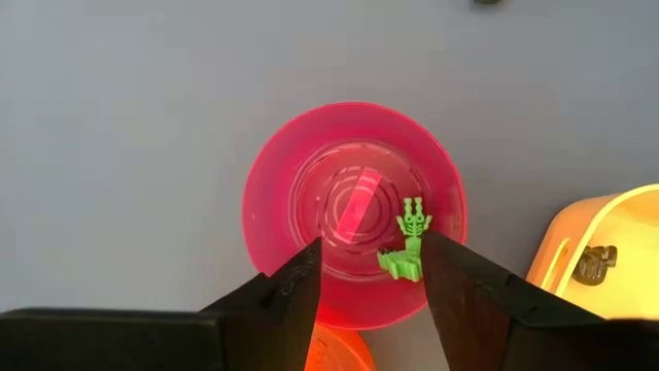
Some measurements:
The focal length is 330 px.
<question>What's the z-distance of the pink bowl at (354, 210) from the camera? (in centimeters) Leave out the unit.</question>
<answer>21.4</answer>
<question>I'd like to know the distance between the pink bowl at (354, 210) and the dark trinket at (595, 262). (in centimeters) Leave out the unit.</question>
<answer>13.6</answer>
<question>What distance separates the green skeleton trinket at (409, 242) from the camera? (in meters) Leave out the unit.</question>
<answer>0.196</answer>
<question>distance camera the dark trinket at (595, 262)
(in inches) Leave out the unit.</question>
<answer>7.0</answer>
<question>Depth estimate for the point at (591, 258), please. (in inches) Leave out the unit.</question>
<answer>7.1</answer>
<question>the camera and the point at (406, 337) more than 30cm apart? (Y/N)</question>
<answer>N</answer>
